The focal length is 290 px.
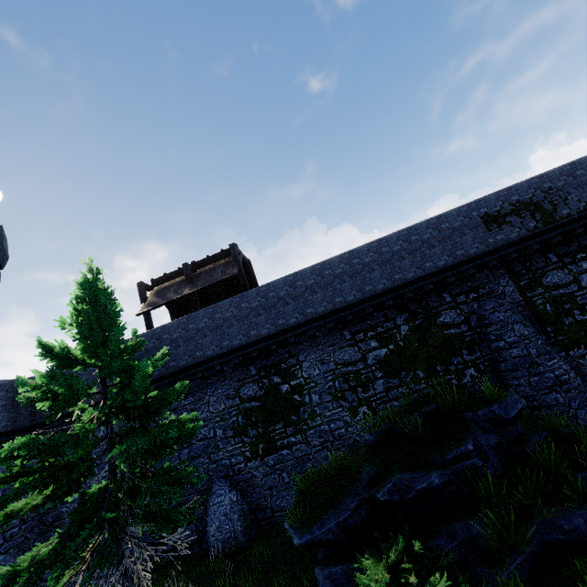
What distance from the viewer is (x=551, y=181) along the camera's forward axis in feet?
45.0

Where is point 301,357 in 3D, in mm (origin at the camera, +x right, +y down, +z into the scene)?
(383, 3129, 14406)

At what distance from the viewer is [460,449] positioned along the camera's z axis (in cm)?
771

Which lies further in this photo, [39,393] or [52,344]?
[52,344]

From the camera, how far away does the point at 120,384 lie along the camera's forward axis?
845 cm

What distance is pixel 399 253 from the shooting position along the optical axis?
14203 mm

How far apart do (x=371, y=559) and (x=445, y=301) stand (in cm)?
1083

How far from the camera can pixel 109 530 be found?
20.3ft

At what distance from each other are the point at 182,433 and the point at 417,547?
18.4 ft

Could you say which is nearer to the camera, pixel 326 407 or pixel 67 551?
pixel 67 551

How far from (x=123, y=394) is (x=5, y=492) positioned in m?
13.5

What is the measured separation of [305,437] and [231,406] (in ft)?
12.8

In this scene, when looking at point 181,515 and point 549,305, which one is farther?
point 549,305

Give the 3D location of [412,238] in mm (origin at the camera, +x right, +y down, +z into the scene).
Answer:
(5770, -2696, 14258)

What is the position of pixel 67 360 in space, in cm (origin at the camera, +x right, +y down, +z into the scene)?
(-597, 178, 775)

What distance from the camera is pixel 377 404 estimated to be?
43.8 ft

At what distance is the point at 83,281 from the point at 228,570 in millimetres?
11035

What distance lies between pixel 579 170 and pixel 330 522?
17979mm

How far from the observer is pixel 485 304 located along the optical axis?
43.4 ft

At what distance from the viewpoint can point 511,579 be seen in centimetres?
595

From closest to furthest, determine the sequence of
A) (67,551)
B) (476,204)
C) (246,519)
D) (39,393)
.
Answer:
(67,551) → (39,393) → (246,519) → (476,204)

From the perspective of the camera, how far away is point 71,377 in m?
6.92

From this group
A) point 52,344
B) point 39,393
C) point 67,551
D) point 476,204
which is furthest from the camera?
point 476,204
